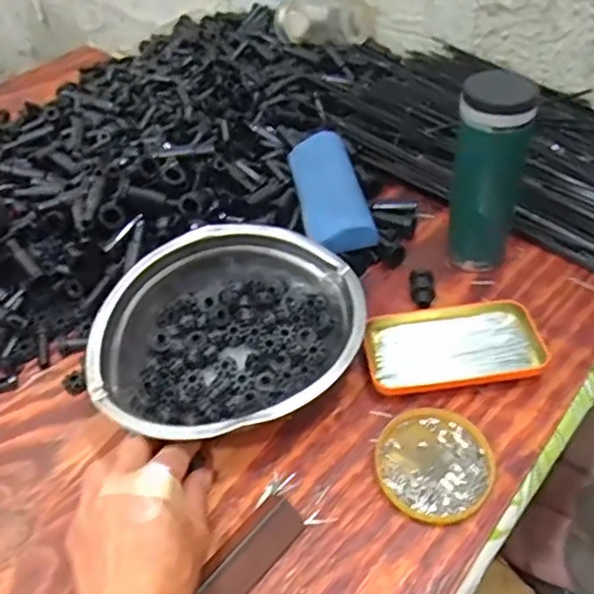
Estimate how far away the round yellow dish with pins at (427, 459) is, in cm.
45.1
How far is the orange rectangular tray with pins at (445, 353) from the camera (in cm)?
52.2
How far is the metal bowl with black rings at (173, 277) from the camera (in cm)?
50.9
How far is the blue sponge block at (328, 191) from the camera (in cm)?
62.6
